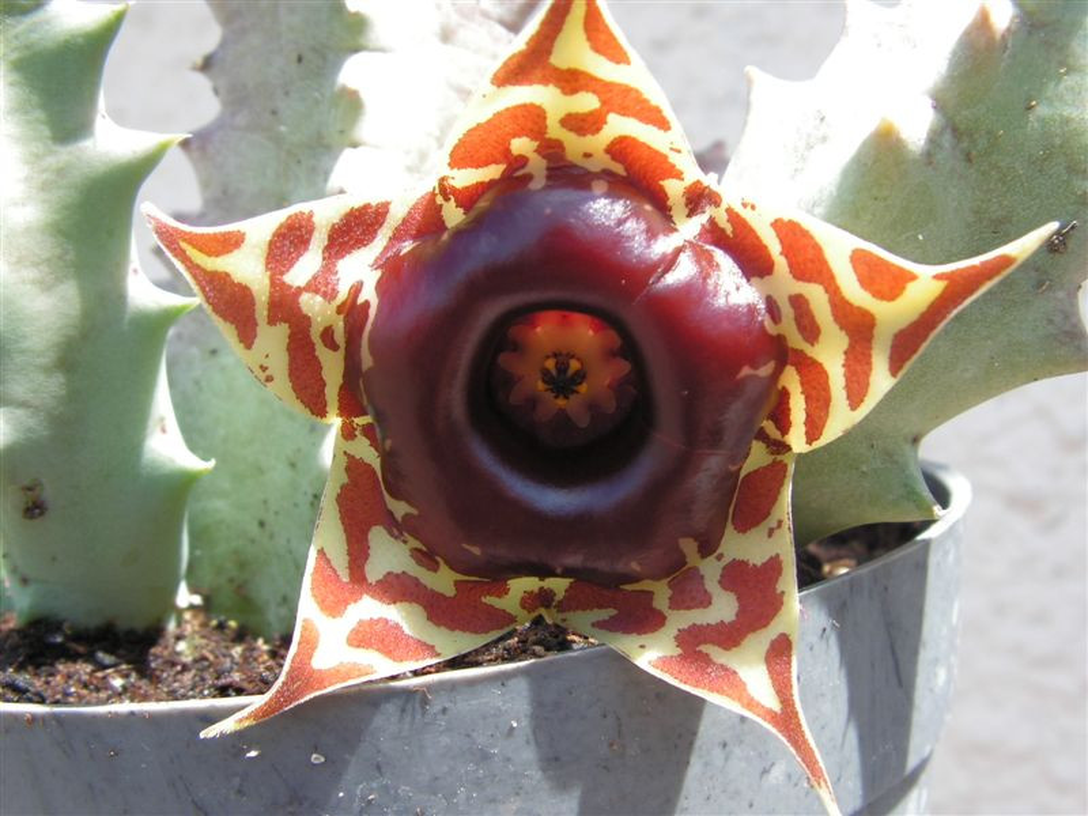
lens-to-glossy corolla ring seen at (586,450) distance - 13.0 cm
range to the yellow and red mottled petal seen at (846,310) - 11.8 cm
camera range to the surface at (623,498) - 12.4 cm
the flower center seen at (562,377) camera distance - 13.0 cm
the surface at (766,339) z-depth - 12.0 cm
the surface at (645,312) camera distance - 11.8 cm
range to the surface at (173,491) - 15.0 cm
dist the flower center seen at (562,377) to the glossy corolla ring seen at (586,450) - 0.5 cm
